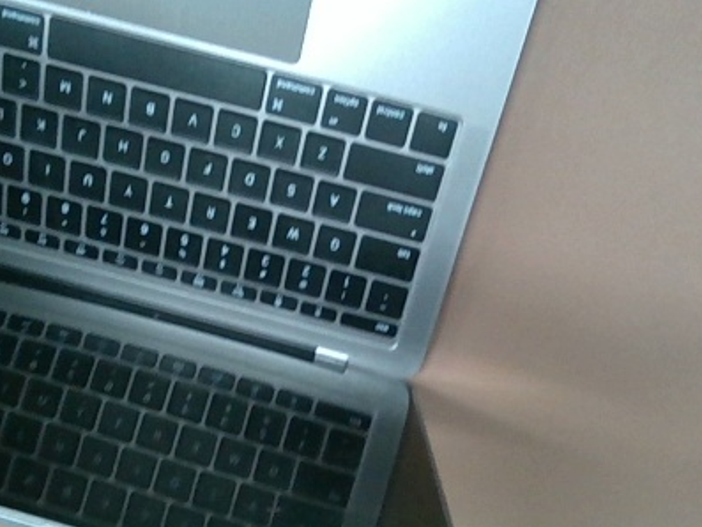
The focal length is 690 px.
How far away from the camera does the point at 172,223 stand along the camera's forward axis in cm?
30.8

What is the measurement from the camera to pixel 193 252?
1.015ft

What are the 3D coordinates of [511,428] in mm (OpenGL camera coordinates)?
(78, -81, -329)

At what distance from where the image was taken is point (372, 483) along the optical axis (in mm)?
223

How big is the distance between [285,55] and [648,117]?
150 millimetres

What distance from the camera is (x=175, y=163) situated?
299mm

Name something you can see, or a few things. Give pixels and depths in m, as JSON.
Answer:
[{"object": "screen", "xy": [82, 432], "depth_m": 0.218}]

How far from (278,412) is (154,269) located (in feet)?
0.322

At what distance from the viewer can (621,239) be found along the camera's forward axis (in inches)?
11.89

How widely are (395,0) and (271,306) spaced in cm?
13.9

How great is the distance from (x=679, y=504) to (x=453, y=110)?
0.224 metres

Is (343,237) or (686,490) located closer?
(343,237)

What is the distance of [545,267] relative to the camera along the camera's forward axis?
30.8 centimetres

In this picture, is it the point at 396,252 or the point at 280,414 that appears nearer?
the point at 280,414

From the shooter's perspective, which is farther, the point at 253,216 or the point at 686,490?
the point at 686,490

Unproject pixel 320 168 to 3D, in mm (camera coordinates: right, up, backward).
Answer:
(-13, 40, -296)

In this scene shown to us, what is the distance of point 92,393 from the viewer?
24.4cm

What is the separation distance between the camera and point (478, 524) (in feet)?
1.129
